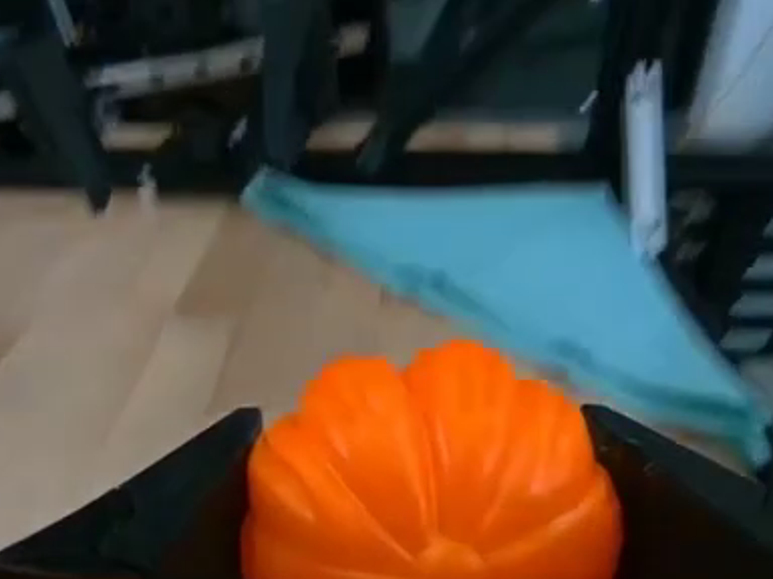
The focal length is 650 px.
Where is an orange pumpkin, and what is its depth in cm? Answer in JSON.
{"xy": [431, 531], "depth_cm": 7.6}
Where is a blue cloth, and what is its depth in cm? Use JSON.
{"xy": [508, 254], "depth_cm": 48.5}
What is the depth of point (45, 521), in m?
0.306
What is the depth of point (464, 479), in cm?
7.8
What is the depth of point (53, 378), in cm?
39.0
